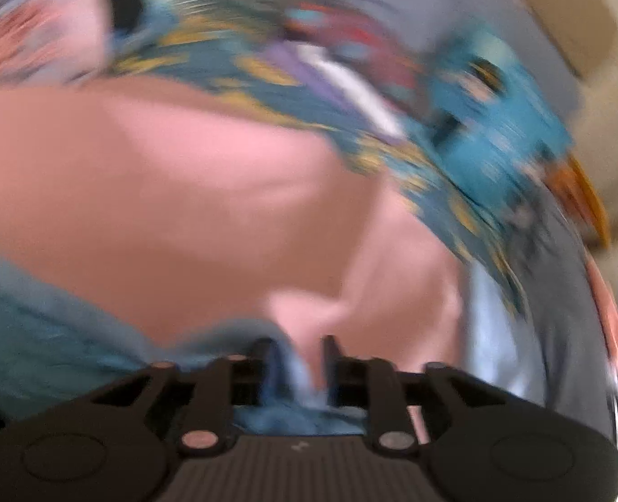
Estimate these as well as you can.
### Check whether the distance from the camera to the surface at (309, 81) is below 200 millimeters. (Y/N)
N

### Give me the direct distance from the surface at (495, 43) to the surface at (301, 441).
Just about 828 millimeters.

### Of the surface at (200, 39) and the surface at (564, 78), is the latter farther from the camera? (Y/N)
Y

